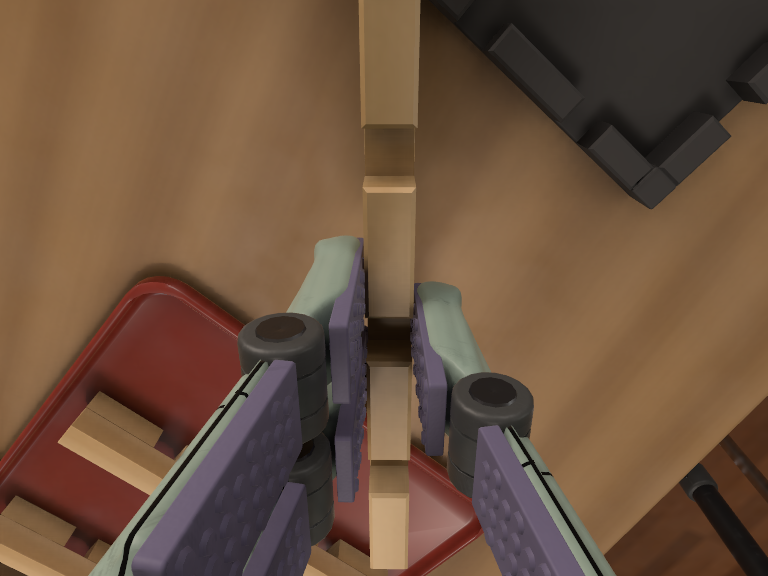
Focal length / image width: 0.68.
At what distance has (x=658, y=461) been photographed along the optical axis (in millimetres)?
252

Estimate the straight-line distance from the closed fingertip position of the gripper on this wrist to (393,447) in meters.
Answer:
0.035

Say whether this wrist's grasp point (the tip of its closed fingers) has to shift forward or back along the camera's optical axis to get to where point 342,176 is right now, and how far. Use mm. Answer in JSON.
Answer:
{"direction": "forward", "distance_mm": 64}

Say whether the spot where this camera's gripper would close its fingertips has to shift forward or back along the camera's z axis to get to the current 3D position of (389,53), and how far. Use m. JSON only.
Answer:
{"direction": "back", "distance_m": 0.026}

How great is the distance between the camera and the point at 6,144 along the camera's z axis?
192mm

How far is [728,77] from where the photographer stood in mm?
176

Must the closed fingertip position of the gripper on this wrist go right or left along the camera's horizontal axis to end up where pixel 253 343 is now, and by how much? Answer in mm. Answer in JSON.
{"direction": "left", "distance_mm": 23}

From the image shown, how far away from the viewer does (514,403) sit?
3.68 inches

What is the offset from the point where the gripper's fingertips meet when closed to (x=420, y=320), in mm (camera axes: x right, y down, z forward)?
(7, -6, -8)

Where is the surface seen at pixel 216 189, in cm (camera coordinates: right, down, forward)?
(-6.3, -3.7, 19.9)

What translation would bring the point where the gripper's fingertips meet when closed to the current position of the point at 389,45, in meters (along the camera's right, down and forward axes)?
(0.000, -0.062, -0.027)

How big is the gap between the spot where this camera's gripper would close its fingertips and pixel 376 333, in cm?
1.5

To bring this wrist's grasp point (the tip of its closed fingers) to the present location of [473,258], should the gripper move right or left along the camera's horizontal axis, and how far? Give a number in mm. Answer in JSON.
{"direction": "right", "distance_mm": 34}

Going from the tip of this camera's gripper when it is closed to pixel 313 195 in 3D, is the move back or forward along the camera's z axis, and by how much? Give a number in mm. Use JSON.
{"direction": "forward", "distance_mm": 67}

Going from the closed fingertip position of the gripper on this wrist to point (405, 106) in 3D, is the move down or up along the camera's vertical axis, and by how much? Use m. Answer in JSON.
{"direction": "up", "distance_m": 0.052}

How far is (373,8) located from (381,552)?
15.1 cm

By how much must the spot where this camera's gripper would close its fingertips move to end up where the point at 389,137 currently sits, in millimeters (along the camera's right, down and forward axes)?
(0, -49, -7)

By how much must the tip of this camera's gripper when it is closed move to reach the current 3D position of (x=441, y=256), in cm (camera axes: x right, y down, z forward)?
(2.1, -2.6, 7.7)
